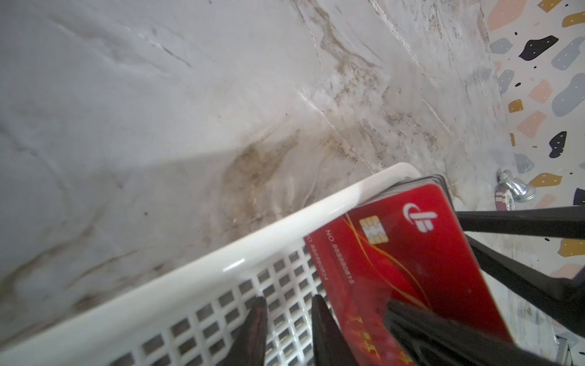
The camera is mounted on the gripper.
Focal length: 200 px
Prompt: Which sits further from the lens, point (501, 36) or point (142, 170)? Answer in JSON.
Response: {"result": "point (501, 36)"}

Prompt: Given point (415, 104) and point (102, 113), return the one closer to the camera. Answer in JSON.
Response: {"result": "point (102, 113)"}

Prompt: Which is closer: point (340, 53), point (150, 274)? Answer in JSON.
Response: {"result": "point (150, 274)"}

